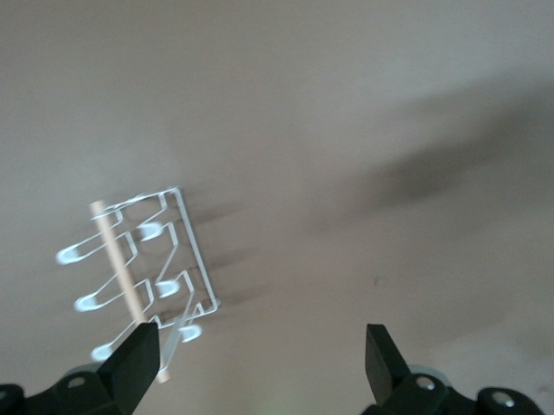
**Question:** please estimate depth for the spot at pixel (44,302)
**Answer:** 60.8 cm

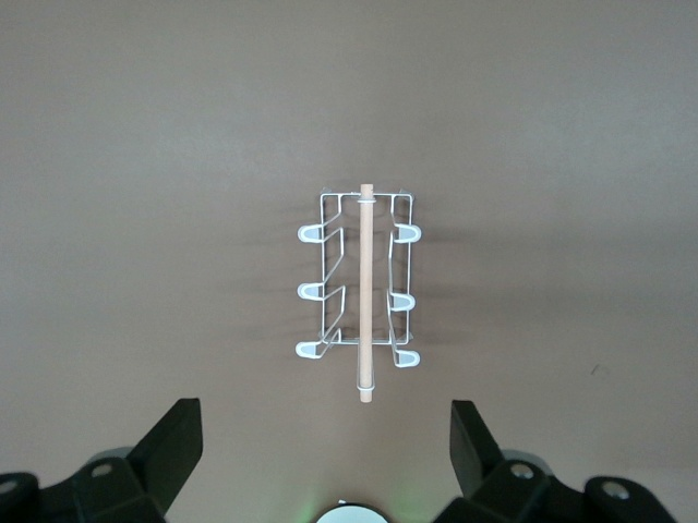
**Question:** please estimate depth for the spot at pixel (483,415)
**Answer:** 68.2 cm

